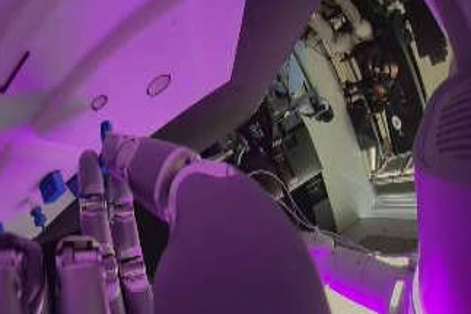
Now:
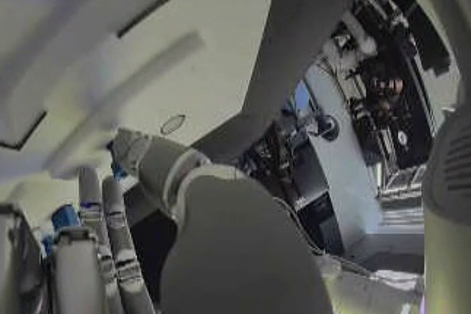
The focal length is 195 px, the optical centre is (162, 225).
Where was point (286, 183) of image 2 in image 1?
[279, 160]
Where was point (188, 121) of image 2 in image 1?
[175, 85]
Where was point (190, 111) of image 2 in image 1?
[175, 73]
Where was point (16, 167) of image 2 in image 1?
[3, 125]
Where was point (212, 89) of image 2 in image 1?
[197, 51]
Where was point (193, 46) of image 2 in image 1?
[174, 0]
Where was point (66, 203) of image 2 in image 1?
[54, 169]
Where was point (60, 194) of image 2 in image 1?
[48, 158]
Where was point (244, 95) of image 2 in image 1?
[231, 64]
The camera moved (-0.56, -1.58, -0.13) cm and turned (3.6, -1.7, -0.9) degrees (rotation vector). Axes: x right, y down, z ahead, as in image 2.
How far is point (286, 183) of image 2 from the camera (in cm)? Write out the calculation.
In image 1: (279, 160)
Lens distortion: too large to triangulate
Estimated depth ≈ 58.9 cm
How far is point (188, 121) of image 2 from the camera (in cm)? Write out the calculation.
In image 1: (175, 85)
Lens distortion: too large to triangulate
Estimated depth ≈ 17.0 cm
